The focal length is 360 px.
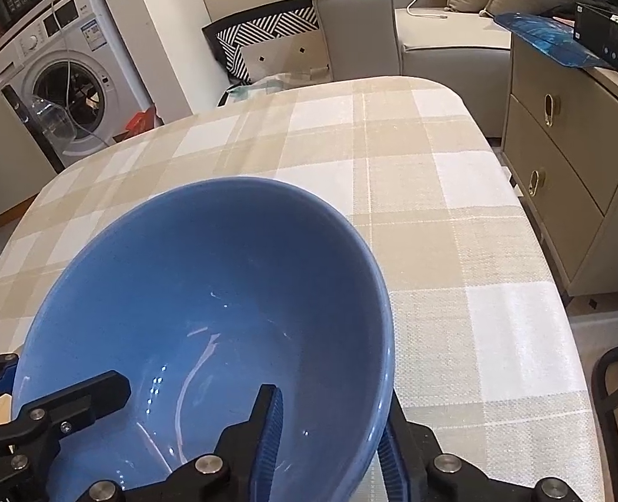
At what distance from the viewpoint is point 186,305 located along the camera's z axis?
0.18 meters

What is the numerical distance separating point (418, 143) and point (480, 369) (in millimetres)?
226

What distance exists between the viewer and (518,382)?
164 mm

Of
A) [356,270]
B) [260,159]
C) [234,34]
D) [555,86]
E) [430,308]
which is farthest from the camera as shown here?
[234,34]

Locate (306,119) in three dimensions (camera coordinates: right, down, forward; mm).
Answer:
(-4, -154, 401)

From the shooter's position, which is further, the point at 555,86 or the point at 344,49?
the point at 344,49

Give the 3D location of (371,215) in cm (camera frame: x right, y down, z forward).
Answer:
(4.7, -2.8, 27.2)

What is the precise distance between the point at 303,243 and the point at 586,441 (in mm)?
182

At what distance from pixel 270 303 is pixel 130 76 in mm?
1251

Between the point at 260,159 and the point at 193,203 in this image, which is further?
the point at 260,159

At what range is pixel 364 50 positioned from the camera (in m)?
0.80

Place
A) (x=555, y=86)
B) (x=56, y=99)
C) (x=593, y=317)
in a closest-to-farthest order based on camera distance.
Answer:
1. (x=555, y=86)
2. (x=593, y=317)
3. (x=56, y=99)

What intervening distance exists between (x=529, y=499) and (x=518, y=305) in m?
0.16

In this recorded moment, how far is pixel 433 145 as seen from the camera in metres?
0.32

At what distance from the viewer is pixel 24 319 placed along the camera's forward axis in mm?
305

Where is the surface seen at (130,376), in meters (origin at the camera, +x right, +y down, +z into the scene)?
(-0.095, 0.063, 0.165)

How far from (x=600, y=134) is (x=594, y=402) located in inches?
18.79

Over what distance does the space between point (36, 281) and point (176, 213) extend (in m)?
0.32

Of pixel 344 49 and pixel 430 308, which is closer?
pixel 430 308

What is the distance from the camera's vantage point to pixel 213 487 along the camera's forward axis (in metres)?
0.07

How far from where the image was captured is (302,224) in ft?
0.47

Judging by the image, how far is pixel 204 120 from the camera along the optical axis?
474mm

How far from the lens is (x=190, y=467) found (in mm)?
70
